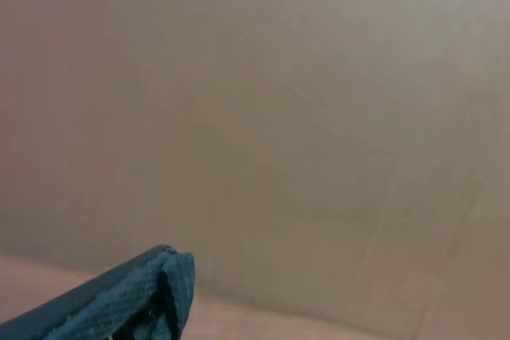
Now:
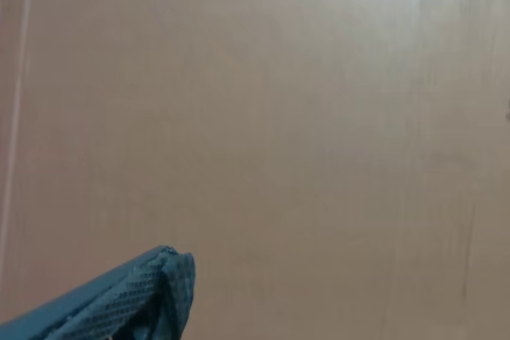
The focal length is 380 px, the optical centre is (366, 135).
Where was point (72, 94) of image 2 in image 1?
out of view
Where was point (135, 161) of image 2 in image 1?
[100, 9]
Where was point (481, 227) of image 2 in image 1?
[496, 186]
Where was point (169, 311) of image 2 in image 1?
on the gripper
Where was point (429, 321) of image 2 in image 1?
[409, 270]
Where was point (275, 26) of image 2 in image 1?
out of view
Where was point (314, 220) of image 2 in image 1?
[309, 134]
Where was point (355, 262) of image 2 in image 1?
[345, 191]
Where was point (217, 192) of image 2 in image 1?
[198, 73]
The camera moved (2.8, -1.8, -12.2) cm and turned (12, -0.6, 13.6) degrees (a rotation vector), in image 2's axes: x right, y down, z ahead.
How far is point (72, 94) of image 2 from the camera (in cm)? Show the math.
Same point in image 1: out of view, so can't triangulate
Depth ≈ 61.2 cm
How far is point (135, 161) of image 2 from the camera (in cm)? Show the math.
Same point in image 1: (100, 9)
Lens distortion: small
Without the rotation = (100, 9) rotated by (-12, 0.6, -13.6) degrees = (101, 155)
Shift in x = 101 − 135 = -34 px
Pixels from centre = 101 − 366 = -265 px
Depth = (focal length × move right − pixels from centre × move ahead) / shift = (380 × 2.8 − (-265) × (-12.2)) / (-34) = (1064 − 3233) / (-34) = -2169 / (-34) = 63.8 cm
